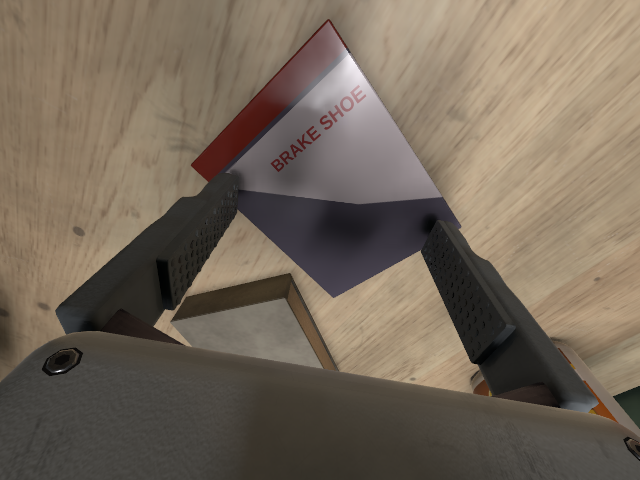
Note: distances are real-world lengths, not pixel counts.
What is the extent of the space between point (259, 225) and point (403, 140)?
0.097 meters

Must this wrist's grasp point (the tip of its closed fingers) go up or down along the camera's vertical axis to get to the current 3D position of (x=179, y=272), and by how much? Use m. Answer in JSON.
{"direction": "down", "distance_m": 0.023}

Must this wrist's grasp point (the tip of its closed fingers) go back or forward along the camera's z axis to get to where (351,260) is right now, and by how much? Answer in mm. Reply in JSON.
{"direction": "forward", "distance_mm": 36}

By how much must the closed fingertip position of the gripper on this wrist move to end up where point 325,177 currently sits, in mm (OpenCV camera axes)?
(-6, -22, 6)

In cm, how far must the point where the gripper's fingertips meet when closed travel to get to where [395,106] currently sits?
7.5

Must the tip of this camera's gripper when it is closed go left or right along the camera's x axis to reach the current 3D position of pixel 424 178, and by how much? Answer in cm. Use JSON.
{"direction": "right", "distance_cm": 4.9}

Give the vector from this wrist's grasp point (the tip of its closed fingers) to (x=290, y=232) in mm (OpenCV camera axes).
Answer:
(-27, 8, 27)

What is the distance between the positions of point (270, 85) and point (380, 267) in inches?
4.94

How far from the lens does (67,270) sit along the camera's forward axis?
0.789 feet

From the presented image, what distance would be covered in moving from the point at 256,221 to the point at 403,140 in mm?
96

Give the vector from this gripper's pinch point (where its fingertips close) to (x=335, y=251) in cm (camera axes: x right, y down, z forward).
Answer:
(0.2, 2.0, 3.3)

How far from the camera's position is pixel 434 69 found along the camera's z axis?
14.6cm

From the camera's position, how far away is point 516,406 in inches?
1.96

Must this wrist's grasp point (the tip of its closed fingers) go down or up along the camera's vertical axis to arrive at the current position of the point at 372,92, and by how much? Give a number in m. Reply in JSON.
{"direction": "up", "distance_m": 0.057}

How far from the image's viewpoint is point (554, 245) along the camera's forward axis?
0.203 metres

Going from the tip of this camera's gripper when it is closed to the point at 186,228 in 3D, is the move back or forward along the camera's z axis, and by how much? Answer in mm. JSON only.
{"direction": "back", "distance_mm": 54}

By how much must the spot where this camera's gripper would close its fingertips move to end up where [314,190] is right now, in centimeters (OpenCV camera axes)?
(-1.2, -1.6, 1.0)

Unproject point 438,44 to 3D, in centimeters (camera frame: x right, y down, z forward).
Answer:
(6.2, -10.2, 14.0)

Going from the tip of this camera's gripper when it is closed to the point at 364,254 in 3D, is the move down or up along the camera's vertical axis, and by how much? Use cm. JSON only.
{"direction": "down", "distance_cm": 2.2}

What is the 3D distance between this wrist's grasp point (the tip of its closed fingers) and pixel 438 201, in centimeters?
6.1
